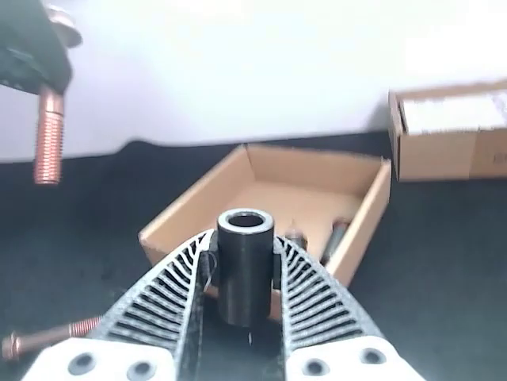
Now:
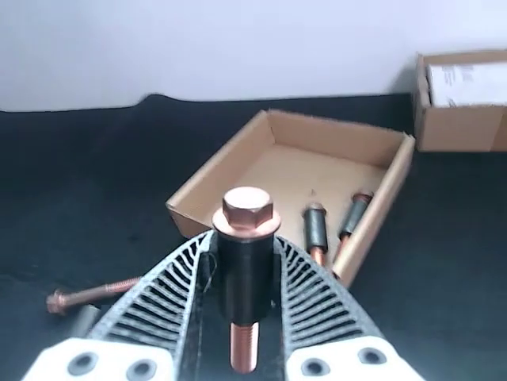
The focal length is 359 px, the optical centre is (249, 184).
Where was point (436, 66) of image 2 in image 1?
[408, 100]
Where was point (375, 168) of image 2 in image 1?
[354, 197]
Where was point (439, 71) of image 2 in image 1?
[411, 104]
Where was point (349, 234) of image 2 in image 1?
[331, 258]
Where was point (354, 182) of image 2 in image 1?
[334, 212]
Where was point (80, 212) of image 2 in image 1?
[50, 253]
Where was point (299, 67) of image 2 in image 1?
[278, 108]
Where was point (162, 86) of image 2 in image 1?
[145, 130]
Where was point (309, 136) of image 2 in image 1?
[288, 168]
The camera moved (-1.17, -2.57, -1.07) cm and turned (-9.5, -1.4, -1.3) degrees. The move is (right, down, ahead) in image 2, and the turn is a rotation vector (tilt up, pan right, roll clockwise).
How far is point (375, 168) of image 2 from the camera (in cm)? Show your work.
Match in image 1: (354, 197)
Lens distortion: small
With the camera's turn undone = (354, 197) rotated by (9.5, 1.4, 1.3) degrees = (365, 140)
Parallax in y = 140 − 168 = -28 px
Pixels from centre = 140 − 184 = -44 px
Depth = (focal length × move down − pixels from centre × move ahead) ÷ parallax = (359 × (-2.57) − (-44) × (-1.07)) ÷ (-28) = (-922.63 − 47.08) ÷ (-28) = -969.71 ÷ (-28) = 34.6 cm
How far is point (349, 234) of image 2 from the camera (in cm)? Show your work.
Match in image 1: (331, 258)
Lens distortion: small
With the camera's turn undone = (331, 258) rotated by (9.5, 1.4, 1.3) degrees = (338, 200)
Parallax in y = 200 − 234 = -34 px
Pixels from centre = 200 − 184 = 16 px
Depth = (focal length × move down − pixels from centre × move ahead) ÷ parallax = (359 × (-2.57) − 16 × (-1.07)) ÷ (-34) = (-922.63 − (-17.12)) ÷ (-34) = -905.51 ÷ (-34) = 26.6 cm
